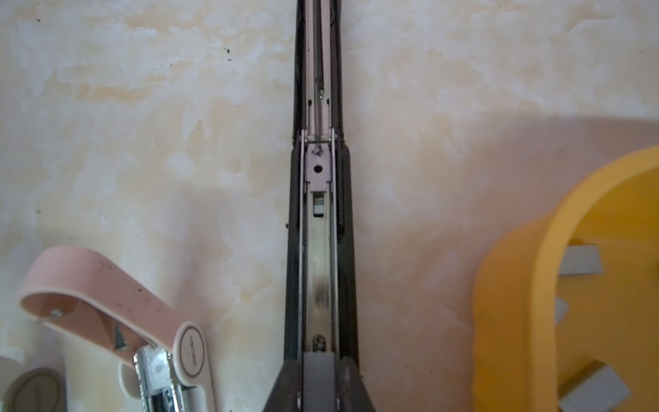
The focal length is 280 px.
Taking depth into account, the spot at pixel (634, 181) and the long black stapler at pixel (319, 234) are 10.1cm apart.
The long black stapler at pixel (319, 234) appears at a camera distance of 11.7cm.
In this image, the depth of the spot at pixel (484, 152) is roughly 15.3cm.
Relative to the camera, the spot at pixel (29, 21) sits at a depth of 18.8cm.
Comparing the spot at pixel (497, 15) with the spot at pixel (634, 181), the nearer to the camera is the spot at pixel (634, 181).
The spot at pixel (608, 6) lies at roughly 17.1cm from the camera.
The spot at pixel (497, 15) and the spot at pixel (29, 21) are 31.0cm apart.
